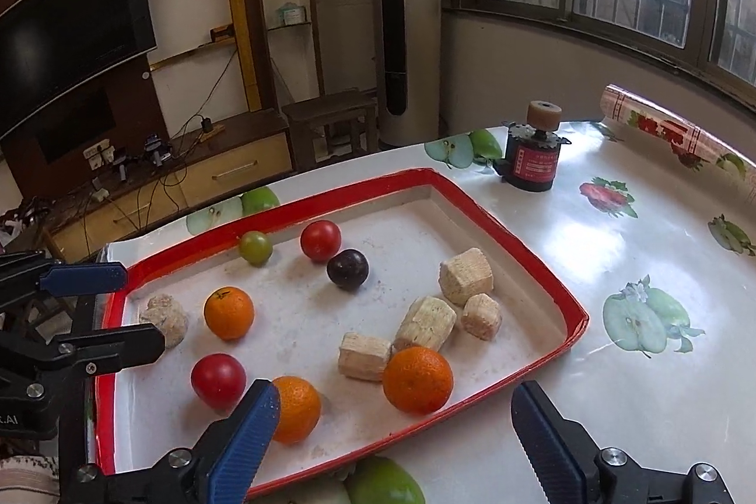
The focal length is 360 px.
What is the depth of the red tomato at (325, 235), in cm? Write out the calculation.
Real size ~ 3.2 cm
Endpoints: (306, 255), (336, 225)
Size in pixels = sqrt((336 - 306)**2 + (255 - 225)**2) = 42 px
Distance from the camera = focal length * real size / size in pixels = 360 * 3.2 / 42 = 27.4 cm
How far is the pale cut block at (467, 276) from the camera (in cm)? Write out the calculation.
Real size ~ 3.6 cm
Endpoints: (441, 289), (490, 266)
Size in pixels = sqrt((490 - 441)**2 + (289 - 266)**2) = 54 px
Distance from the camera = focal length * real size / size in pixels = 360 * 3.6 / 54 = 24.0 cm
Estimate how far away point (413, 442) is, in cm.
18.2
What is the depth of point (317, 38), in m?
1.539
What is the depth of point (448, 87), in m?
1.919
